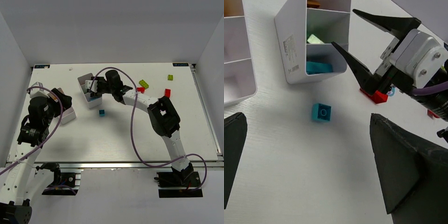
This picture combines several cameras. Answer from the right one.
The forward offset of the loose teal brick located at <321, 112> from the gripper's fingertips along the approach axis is 17.4 centimeters.
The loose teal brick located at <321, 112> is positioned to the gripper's right.
